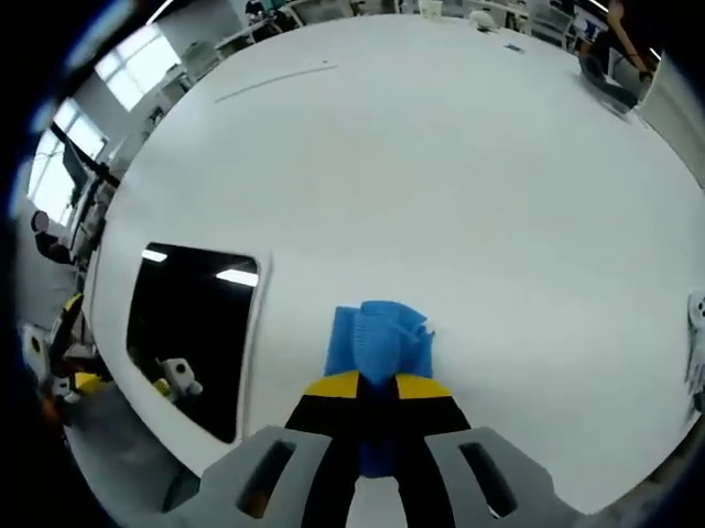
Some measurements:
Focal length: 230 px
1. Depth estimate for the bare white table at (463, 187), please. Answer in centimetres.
Around 16.3 cm
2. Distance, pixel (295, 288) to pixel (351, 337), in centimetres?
Around 6.1 cm
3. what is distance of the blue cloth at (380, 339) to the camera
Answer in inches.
Around 4.2 in
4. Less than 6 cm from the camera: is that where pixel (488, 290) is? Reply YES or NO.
NO
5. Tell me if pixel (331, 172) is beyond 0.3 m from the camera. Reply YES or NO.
NO
